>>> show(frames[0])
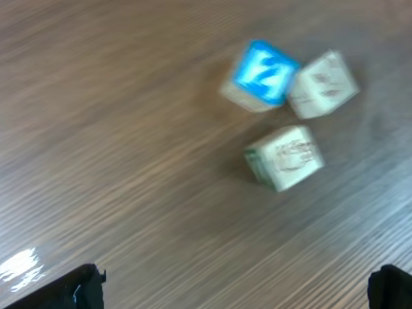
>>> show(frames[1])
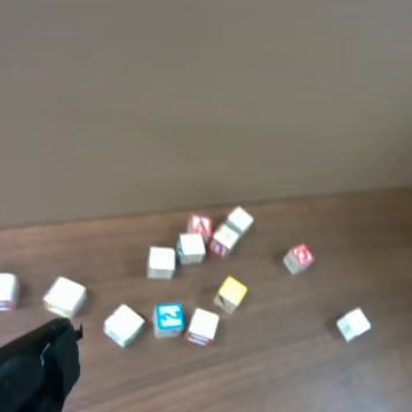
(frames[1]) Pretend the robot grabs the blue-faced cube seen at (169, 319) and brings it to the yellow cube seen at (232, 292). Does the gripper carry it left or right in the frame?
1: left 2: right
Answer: 2
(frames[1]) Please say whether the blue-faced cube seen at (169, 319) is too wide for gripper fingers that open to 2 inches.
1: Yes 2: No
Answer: 2
